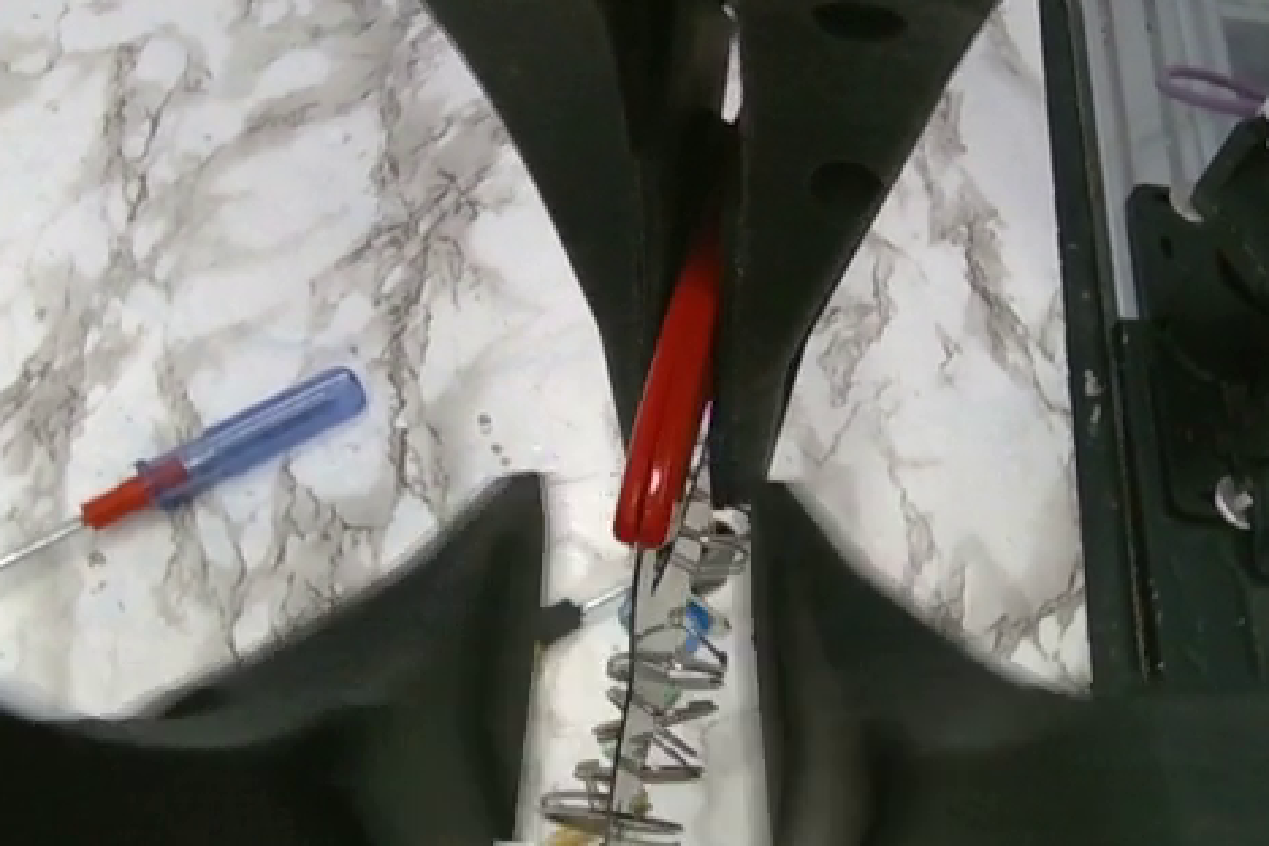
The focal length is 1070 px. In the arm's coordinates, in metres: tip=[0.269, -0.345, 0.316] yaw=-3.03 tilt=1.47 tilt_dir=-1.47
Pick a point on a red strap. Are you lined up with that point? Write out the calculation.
Red strap: pixel (676, 386)
Where the gripper would land if it went straight down: (646, 505)
Error right in the image ≈ 0.003 m
Error up in the image ≈ 0.007 m
Image right, in the arm's axes = (cos(yaw), sin(yaw)) = (cos(-3.03), sin(-3.03)) = (-0.994, -0.111)
Image up, in the arm's axes = (-sin(yaw), cos(yaw)) = (0.111, -0.994)
Move = error right * image right + error up * image up = 0.003 * (-0.994, -0.111) + 0.007 * (0.111, -0.994) = (-0.002, -0.007) m
Target = tip + move = (0.269, -0.345) + (-0.002, -0.007) = (0.267, -0.352) m
Length of the move = sqrt((-0.002)^2 + (-0.007)^2) = 0.007 m
Lined up (within 0.02 m)? 0.007 < 0.02, so yes
